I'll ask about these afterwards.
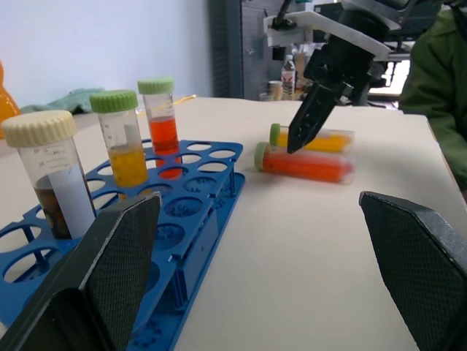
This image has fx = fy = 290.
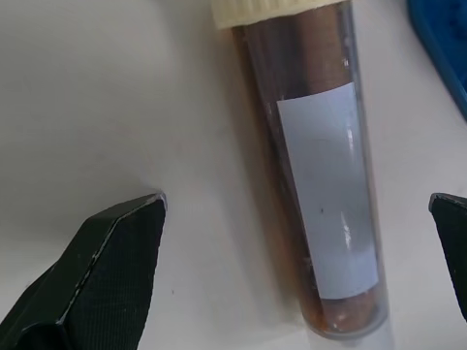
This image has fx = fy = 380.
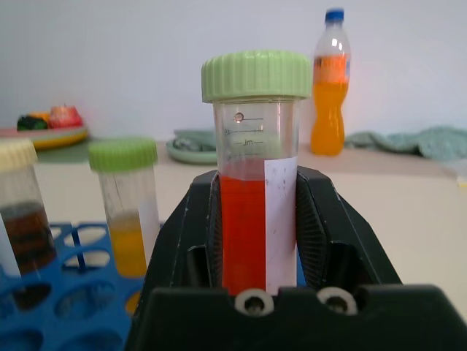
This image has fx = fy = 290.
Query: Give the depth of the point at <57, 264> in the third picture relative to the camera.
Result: 16.5 cm.
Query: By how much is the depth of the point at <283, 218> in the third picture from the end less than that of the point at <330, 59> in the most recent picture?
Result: 20.9 cm.
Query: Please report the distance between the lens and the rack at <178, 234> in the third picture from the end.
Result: 19.0 cm.
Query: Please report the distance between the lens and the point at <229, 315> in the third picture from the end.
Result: 17.9 cm.
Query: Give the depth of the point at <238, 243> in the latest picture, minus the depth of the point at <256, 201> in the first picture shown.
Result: -20.8 cm.
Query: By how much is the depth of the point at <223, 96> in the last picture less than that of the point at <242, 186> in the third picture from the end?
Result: 24.4 cm.
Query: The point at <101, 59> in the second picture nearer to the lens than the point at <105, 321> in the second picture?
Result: Nope.
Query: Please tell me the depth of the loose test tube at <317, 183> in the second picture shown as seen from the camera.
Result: 9.4 cm.
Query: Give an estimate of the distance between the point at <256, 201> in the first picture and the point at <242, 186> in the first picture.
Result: 3.2 cm.
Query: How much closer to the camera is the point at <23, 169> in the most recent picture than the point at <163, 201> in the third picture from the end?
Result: 7.6 cm.
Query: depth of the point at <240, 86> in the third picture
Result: 7.7 cm.
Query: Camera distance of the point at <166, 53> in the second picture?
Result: 9.6 cm.
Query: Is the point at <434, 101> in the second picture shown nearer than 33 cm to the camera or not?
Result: Yep.
